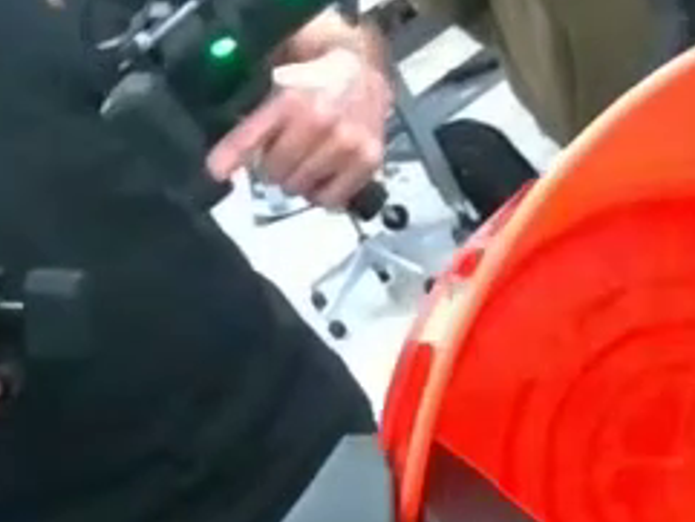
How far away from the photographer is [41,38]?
67.5cm

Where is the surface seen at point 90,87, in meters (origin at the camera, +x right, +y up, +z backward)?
(-0.188, 0.125, -0.685)

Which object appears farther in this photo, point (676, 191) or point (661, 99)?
point (676, 191)

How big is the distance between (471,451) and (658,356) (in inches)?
1.35

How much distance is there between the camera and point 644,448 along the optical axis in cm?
14.8

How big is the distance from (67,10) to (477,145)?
276.1cm

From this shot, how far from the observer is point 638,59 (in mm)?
1276

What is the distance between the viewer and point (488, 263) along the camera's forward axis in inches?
3.93

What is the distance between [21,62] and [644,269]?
607 millimetres

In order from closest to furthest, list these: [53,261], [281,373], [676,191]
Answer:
[676,191]
[53,261]
[281,373]

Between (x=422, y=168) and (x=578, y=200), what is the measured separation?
3.47 meters

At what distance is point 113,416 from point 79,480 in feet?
0.19

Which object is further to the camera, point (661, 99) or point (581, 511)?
point (581, 511)

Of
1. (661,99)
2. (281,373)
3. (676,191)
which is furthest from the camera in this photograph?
(281,373)

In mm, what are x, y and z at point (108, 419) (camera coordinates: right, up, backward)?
(-181, -120, -695)

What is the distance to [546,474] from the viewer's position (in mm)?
145

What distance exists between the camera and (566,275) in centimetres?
14.0

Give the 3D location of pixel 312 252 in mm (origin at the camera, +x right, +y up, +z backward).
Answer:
(-133, 28, -3505)

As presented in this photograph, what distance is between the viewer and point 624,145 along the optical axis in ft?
0.41

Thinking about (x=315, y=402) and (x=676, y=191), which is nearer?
(x=676, y=191)

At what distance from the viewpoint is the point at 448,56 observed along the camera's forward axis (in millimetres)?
3508

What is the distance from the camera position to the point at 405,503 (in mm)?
87

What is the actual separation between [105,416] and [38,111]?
22.8 cm
